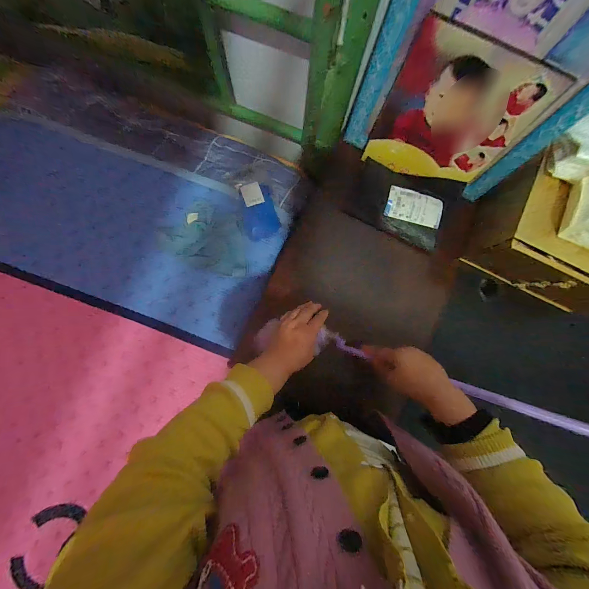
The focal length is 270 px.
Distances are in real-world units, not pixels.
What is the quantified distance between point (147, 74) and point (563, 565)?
1.350m

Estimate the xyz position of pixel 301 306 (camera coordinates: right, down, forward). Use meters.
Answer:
(0.015, 0.024, 0.537)

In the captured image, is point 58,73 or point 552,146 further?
point 58,73

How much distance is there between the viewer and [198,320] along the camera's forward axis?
81.9 centimetres

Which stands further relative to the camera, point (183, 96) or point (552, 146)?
point (183, 96)

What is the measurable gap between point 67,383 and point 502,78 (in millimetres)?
1244

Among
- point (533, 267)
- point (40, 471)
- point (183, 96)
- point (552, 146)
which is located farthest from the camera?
point (183, 96)

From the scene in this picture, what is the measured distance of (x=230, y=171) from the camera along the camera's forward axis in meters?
0.841

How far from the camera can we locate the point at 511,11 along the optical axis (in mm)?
387

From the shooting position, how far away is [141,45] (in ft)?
2.636

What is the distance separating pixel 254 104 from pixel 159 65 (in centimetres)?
33.9

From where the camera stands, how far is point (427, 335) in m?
0.678

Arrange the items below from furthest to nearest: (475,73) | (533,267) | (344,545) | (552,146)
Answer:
(533,267), (552,146), (475,73), (344,545)

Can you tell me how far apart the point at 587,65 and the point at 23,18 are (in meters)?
1.234

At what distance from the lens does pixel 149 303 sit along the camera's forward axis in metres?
0.831

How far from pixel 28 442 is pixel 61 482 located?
156 millimetres

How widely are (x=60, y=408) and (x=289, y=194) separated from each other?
90.9cm

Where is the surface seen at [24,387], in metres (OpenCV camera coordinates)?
(-0.796, 0.275, 0.810)

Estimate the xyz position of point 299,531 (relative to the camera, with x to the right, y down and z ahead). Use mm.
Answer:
(4, 188, 218)

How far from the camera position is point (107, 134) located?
888 mm

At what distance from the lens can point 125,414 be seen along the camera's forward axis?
0.784 metres

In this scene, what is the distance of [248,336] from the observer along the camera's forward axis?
2.116ft
